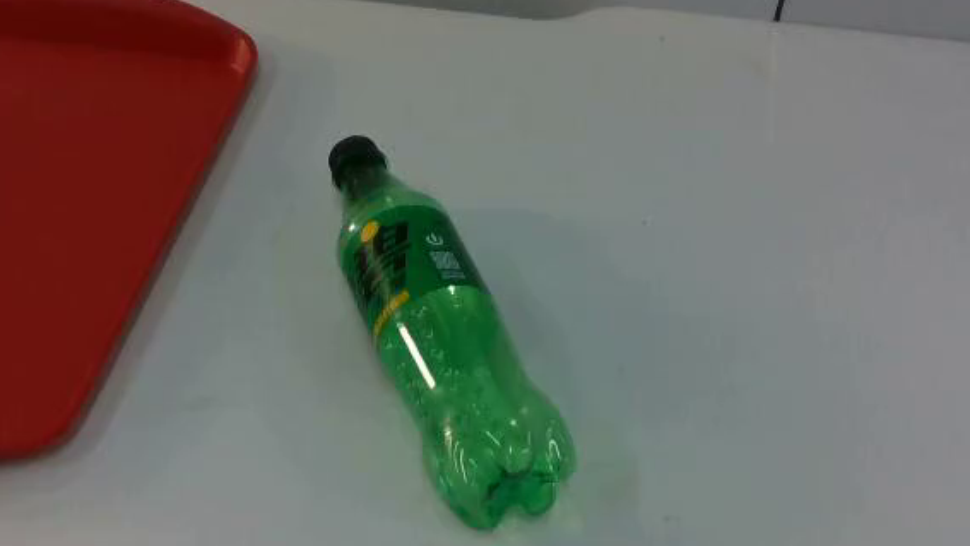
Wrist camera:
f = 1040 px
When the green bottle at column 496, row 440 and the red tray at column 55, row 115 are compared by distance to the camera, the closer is the green bottle.
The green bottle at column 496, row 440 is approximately 58 millimetres in width.
